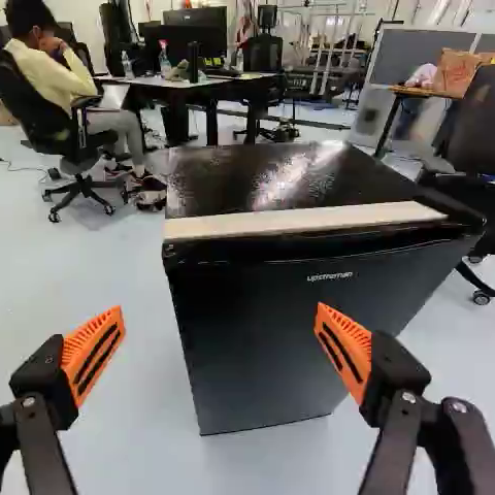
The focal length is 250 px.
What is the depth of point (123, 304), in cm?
125.2
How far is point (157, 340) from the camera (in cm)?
109.2
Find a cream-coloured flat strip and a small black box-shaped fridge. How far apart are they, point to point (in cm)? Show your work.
Cream-coloured flat strip: pixel (304, 219), depth ≈ 35.9 cm
Small black box-shaped fridge: pixel (256, 340), depth ≈ 45.6 cm
Gap across the image ≈ 21.8 cm
Depth gap = 45.6 − 35.9 = 9.7 cm
Total distance = √(gap across the image² + depth gap²) = √(21.8² + 9.7²) = 23.9 cm
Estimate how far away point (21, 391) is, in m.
0.101
